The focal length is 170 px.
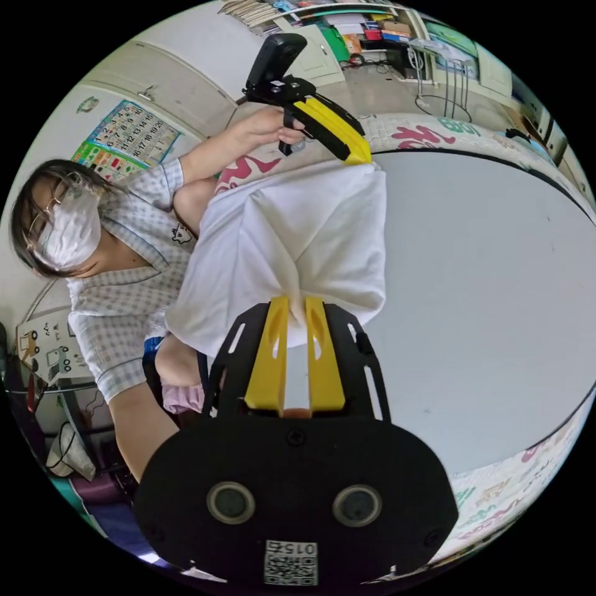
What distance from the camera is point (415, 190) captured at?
0.189 meters

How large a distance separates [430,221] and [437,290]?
9.5 centimetres

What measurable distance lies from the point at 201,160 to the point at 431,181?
0.570 m

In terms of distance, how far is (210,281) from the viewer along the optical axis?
297 millimetres

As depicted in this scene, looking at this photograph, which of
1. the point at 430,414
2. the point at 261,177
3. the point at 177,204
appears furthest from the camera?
the point at 177,204

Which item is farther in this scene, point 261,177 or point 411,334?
point 261,177

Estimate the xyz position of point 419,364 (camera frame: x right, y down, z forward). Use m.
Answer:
(0.153, 0.080, 0.176)

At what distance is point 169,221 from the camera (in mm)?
460

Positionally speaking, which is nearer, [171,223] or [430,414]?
[430,414]

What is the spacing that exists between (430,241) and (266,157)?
382 millimetres

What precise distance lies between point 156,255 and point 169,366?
0.383 meters

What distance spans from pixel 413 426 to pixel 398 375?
0.084m

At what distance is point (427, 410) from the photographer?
0.161 meters

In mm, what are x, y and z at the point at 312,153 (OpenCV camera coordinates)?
(32, -286, 270)

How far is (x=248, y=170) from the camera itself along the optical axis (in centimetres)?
34.0

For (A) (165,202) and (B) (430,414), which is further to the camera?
(A) (165,202)

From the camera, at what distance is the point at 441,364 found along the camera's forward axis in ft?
0.534

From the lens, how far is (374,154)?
0.218 metres

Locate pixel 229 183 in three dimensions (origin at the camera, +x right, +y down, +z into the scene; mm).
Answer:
(-166, -290, 360)

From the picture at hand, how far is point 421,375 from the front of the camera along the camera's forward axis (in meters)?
0.173

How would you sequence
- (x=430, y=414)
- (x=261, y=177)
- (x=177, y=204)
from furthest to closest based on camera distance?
(x=177, y=204) > (x=261, y=177) > (x=430, y=414)

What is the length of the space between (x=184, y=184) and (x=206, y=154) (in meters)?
0.148

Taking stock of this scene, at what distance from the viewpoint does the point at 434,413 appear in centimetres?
15.6
